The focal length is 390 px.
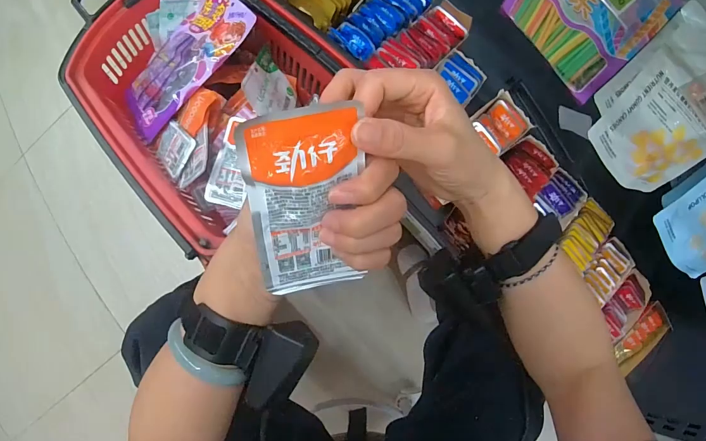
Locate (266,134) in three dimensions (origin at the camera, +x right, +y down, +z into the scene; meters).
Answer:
(-0.044, -0.043, 0.190)

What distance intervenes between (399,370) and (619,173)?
59.7 cm

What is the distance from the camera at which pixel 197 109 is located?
503mm

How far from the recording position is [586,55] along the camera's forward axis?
390 mm

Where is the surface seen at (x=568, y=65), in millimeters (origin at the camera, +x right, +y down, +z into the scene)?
(290, -188, 425)

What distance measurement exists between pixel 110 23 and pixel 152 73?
11.5 centimetres

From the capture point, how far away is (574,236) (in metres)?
0.548

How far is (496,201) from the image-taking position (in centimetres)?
25.8

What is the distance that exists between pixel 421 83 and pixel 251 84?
361 millimetres

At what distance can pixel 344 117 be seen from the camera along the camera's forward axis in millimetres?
198

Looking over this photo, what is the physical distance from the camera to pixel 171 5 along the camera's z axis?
21.05 inches

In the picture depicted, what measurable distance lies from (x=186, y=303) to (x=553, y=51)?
0.506 m

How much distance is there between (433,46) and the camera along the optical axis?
1.863 feet

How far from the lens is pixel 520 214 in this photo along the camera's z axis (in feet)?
0.857

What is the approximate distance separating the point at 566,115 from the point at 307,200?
0.698m

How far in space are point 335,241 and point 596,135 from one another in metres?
0.357

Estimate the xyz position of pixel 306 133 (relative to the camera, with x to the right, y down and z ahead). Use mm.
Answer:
(-24, -44, 195)

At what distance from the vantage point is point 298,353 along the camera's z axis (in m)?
0.247
